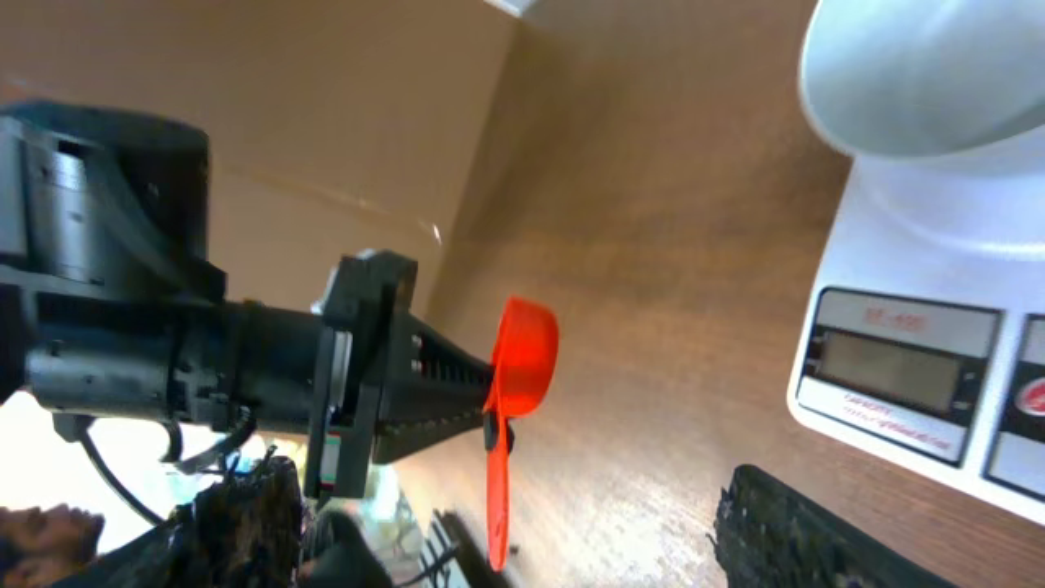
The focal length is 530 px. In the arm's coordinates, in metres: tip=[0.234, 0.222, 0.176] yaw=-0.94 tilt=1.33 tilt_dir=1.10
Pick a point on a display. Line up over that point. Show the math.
Display: at (902, 373)
Where the gripper would land: (1038, 574)
Error right in the image: about -0.003 m
Error up in the image: about 0.067 m
Image right, in the arm's axes = (cos(yaw), sin(yaw)) = (cos(-0.94), sin(-0.94)) = (0.590, -0.808)
Image up, in the arm's axes = (-sin(yaw), cos(yaw)) = (0.808, 0.590)
Move = error right * image right + error up * image up = -0.003 * (0.590, -0.808) + 0.067 * (0.808, 0.590) = (0.052, 0.042) m
New position = tip + move = (0.234, 0.222) + (0.052, 0.042) = (0.286, 0.264) m
Length of the move = sqrt(0.052^2 + 0.042^2) = 0.067 m
Lined up before moving (within 0.02 m)? 0.067 >= 0.02, so no
